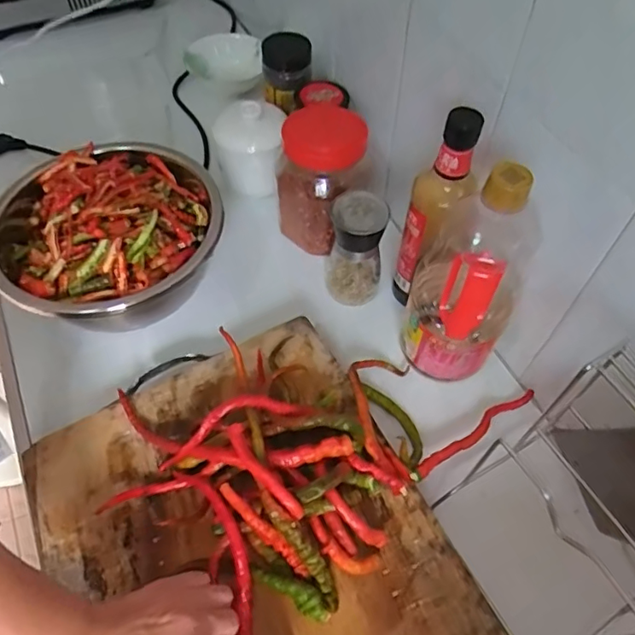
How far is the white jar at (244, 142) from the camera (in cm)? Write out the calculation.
Opposite edges: (250, 99), (250, 197)
True size: about 12.7 cm
Size in pixels = 197 - 99 = 98 px
Focal length: about 540 px
Distance = focal length * true size / size in pixels = 540 * 12.7 / 98 = 70.0 cm
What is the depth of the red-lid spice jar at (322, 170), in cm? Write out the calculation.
Opposite edges: (328, 103), (311, 254)
True size: about 18.4 cm
Size in pixels = sqrt((328 - 311)^2 + (254 - 103)^2) = 152 px
Distance = focal length * true size / size in pixels = 540 * 18.4 / 152 = 65.4 cm
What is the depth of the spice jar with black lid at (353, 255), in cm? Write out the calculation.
Opposite edges: (363, 190), (350, 305)
True size: about 13.2 cm
Size in pixels = sqrt((363 - 350)^2 + (305 - 190)^2) = 116 px
Distance = focal length * true size / size in pixels = 540 * 13.2 / 116 = 61.4 cm
